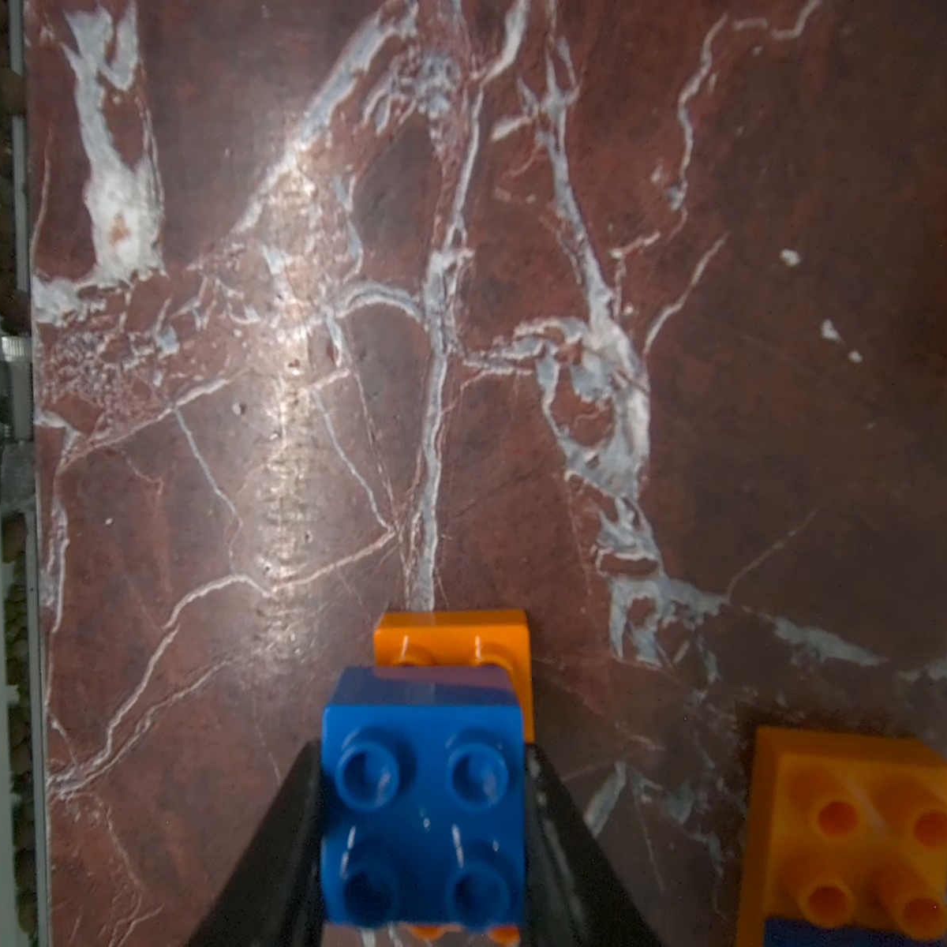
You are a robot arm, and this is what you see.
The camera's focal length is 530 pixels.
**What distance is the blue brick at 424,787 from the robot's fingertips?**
0.013 meters

